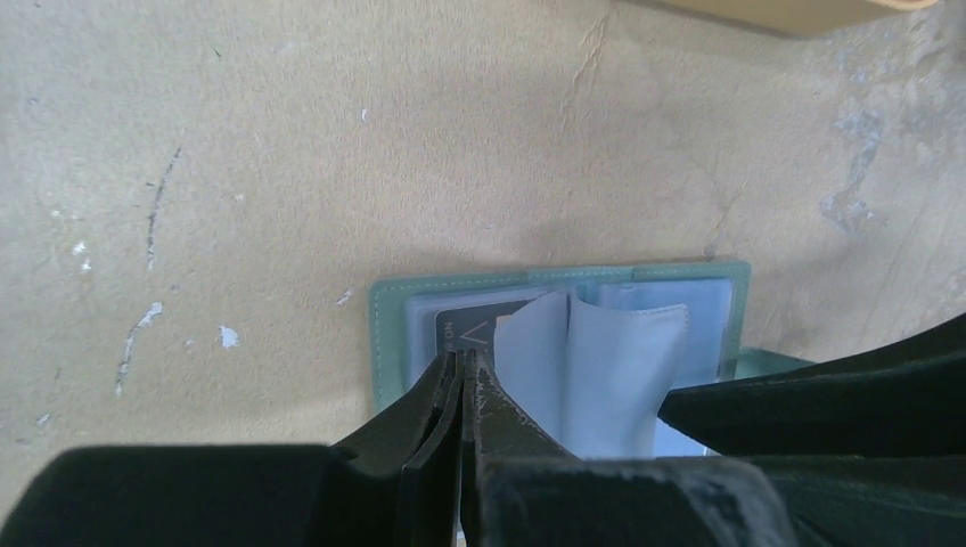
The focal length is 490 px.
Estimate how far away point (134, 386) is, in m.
0.146
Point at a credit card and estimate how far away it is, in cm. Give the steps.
Position in the image: (467, 324)
Opposite edges: (481, 306), (486, 349)
Size in the image = sqrt((486 - 481)^2 + (349 - 306)^2) = 43 px
Physical size: about 1.6 cm
Depth = focal length * physical size / size in the image = 490 * 1.6 / 43 = 18.2 cm
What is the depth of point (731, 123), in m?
0.200
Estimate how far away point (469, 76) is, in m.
0.161
